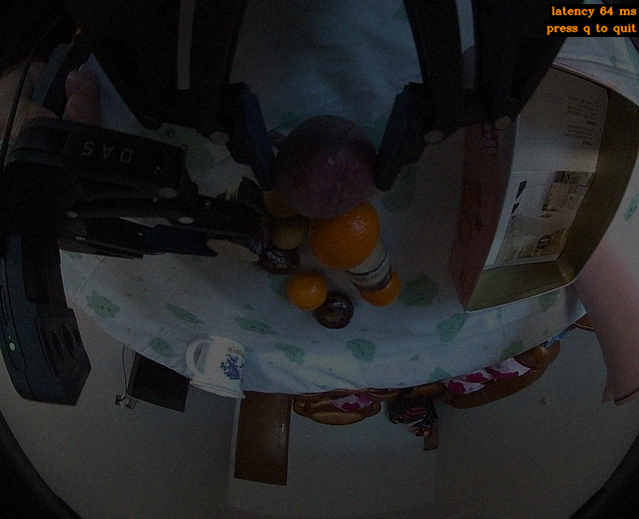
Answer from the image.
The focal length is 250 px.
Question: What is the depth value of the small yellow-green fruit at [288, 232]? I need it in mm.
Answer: roughly 156 millimeters

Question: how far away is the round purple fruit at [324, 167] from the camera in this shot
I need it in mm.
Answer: roughly 94 millimeters

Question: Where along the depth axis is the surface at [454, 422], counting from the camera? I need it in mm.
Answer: roughly 2711 millimeters

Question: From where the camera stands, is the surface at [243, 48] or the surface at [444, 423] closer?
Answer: the surface at [243, 48]

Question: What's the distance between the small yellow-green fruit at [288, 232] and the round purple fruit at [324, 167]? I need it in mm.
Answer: roughly 70 millimeters

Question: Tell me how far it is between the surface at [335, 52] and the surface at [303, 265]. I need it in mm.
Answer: roughly 166 millimeters

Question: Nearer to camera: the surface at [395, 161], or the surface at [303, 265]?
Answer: the surface at [395, 161]

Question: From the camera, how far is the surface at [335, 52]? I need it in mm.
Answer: roughly 92 millimeters

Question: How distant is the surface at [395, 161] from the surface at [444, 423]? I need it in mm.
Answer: roughly 4572 millimeters

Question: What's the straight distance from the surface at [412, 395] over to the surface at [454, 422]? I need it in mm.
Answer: roughly 1007 millimeters

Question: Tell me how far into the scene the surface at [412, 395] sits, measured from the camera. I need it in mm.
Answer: roughly 2894 millimeters

